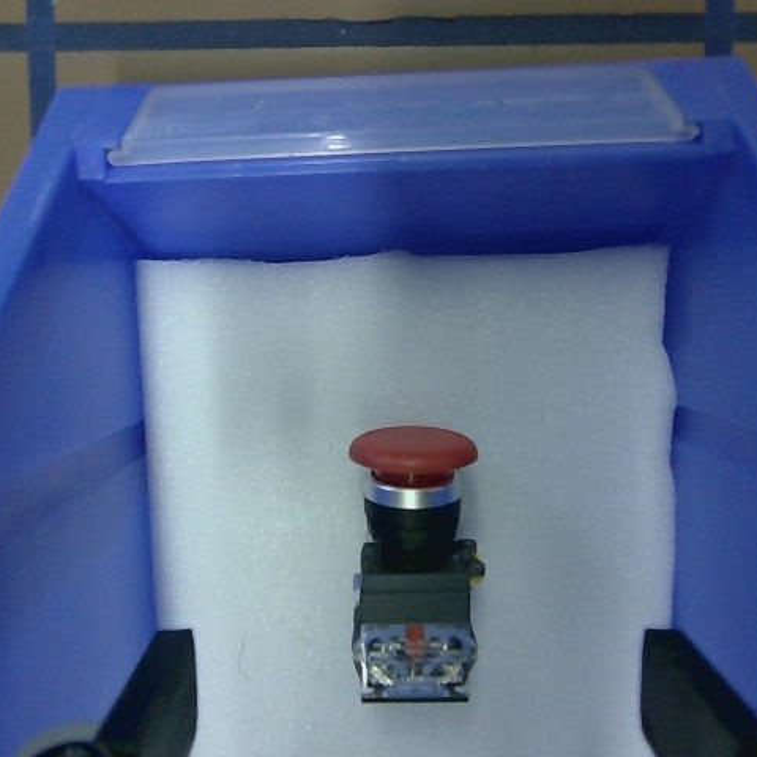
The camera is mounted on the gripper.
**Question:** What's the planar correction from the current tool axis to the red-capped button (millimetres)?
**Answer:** 3 mm to the left, then 31 mm up

